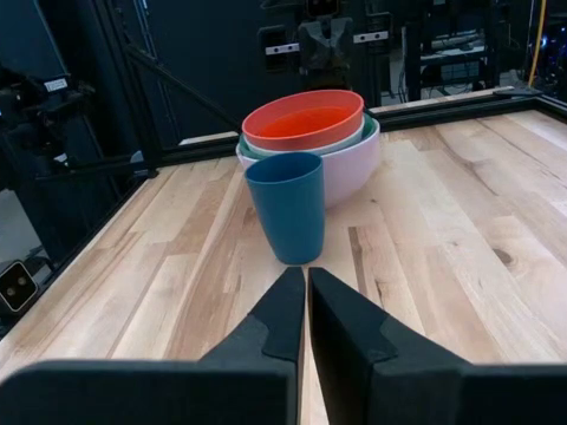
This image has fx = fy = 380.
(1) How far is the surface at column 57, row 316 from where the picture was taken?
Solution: About 0.393 m
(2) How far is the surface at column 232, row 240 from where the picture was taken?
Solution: About 0.474 m
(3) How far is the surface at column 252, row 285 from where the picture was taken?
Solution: About 0.388 m
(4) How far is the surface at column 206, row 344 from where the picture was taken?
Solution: About 0.326 m
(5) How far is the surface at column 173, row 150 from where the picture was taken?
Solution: About 0.820 m
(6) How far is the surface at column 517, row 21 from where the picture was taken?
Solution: About 2.822 m
